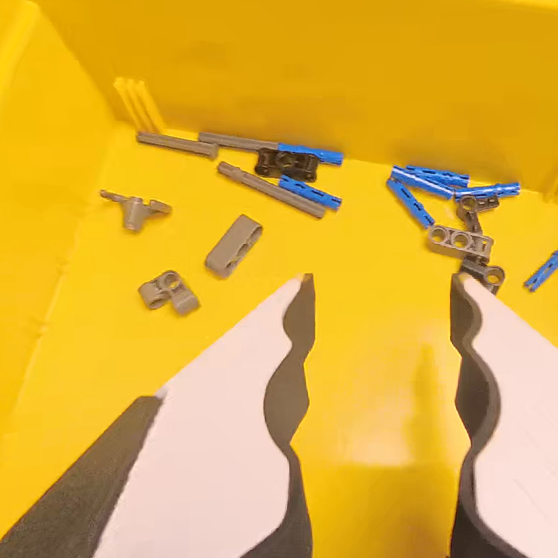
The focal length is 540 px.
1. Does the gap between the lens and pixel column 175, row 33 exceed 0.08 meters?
Yes.
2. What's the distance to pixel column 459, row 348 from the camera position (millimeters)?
Roughly 122 millimeters from the viewpoint.
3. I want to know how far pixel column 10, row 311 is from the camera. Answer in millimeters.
191 millimeters, roughly.
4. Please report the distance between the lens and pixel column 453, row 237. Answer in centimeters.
It's 18.2 centimeters away.
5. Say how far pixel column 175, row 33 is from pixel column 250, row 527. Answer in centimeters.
Around 15.6 centimeters.
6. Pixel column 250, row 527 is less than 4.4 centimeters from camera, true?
No.
